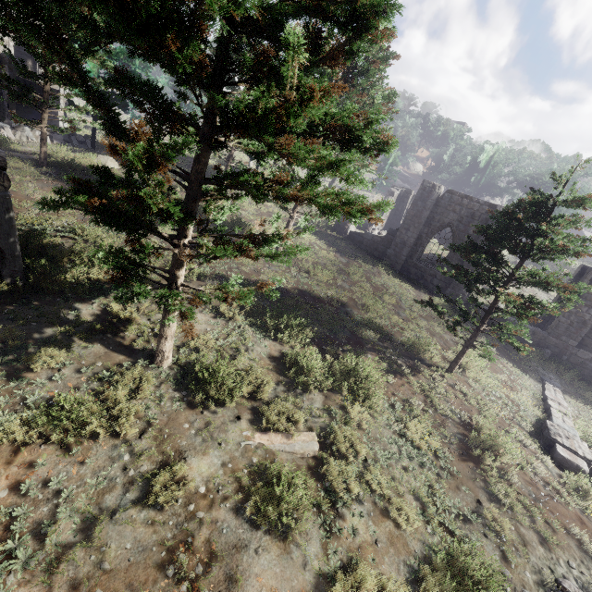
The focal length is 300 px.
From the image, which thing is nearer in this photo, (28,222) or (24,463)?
(24,463)

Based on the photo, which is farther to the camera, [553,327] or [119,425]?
[553,327]

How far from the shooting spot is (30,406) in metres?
5.62

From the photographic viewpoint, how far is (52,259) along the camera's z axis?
9.56 meters

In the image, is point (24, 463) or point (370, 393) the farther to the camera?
point (370, 393)

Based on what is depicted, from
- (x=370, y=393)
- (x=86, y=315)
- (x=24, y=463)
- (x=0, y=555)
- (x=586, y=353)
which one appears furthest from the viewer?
(x=586, y=353)

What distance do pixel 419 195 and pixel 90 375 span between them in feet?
66.4

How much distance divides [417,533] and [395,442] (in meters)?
2.04

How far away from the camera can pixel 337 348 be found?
1079 centimetres

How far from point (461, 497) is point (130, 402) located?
8246 millimetres

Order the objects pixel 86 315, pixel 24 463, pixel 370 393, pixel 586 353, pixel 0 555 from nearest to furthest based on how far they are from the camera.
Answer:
pixel 0 555
pixel 24 463
pixel 86 315
pixel 370 393
pixel 586 353

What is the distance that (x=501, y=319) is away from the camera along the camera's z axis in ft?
61.3

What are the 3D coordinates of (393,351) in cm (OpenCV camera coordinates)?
(391, 221, 1187)

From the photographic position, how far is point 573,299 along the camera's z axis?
886cm

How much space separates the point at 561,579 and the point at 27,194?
21553mm

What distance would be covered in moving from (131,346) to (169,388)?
1.74 meters

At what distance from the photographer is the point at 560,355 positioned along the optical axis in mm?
17547

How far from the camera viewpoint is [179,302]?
5.49 meters

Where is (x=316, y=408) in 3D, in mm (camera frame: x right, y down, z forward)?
(547, 2956, 7785)

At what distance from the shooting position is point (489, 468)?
8.24 m

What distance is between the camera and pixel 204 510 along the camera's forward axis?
16.6ft

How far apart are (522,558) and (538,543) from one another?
0.77 metres

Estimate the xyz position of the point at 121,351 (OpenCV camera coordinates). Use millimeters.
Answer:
(-4432, 1399, 7523)
